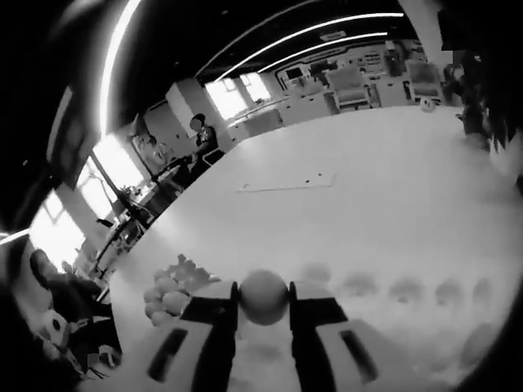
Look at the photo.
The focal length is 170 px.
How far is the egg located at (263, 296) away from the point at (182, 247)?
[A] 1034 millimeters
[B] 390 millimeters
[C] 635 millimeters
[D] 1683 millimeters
[B]
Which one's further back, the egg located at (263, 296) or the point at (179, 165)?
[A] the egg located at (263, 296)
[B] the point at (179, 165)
[B]
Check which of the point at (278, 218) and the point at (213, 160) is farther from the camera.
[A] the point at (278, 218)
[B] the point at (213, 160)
[B]
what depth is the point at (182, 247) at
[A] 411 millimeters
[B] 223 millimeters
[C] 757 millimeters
[A]
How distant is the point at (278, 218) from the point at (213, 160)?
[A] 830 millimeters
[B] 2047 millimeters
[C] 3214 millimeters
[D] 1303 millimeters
[B]
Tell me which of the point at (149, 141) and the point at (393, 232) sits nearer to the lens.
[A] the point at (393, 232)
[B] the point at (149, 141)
[A]
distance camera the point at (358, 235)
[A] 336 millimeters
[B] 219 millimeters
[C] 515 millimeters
[B]
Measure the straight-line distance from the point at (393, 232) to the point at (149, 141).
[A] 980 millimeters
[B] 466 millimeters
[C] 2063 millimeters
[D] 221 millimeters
[C]
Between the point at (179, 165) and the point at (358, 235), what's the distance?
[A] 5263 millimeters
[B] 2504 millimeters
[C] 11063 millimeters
[B]
